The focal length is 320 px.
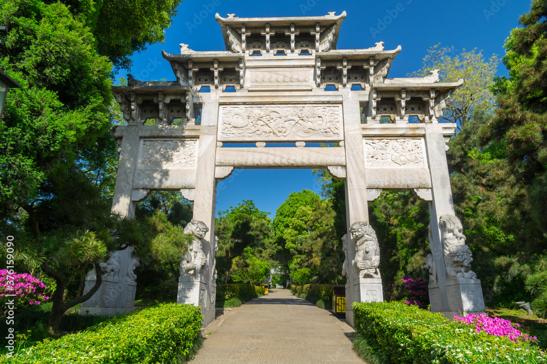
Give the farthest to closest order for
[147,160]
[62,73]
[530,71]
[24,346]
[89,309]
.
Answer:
[147,160]
[89,309]
[530,71]
[62,73]
[24,346]

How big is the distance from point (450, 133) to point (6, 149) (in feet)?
31.5

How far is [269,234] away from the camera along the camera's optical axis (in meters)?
21.6

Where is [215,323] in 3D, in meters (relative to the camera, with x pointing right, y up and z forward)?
(-1.47, -3.61, 8.22)

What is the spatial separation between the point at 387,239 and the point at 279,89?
717 centimetres

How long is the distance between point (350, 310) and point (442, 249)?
269 cm

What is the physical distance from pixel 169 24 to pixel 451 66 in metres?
14.4

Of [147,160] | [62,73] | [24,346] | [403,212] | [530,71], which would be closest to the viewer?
[24,346]

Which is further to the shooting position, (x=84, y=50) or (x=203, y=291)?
(x=203, y=291)

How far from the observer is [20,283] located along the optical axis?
246 inches

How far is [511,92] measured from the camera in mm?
6727

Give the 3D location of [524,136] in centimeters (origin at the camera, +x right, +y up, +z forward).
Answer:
(460, 84, 588)

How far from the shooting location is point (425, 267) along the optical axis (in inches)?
327

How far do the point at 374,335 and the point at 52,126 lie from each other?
18.5 feet

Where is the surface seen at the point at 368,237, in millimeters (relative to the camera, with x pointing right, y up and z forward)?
(2189, -1265, 7396)

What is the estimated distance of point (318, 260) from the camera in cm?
1723

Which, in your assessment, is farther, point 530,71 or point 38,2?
point 530,71

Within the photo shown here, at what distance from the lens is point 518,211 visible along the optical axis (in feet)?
21.3

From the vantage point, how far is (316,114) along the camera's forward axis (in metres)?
9.19

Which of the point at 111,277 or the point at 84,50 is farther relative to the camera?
the point at 111,277

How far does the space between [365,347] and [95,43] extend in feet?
24.0

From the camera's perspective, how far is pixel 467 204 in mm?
10226

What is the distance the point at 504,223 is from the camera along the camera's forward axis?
7.04 meters
